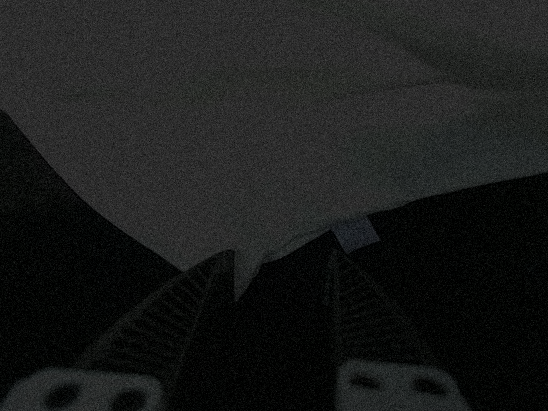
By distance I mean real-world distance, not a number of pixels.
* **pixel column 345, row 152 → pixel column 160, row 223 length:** 0.074 meters.
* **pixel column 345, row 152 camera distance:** 0.140 meters.
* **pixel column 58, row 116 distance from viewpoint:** 0.140 meters.
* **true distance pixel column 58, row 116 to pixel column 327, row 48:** 0.098 meters.
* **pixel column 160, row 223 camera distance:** 0.150 meters.
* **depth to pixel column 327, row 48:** 0.132 meters.
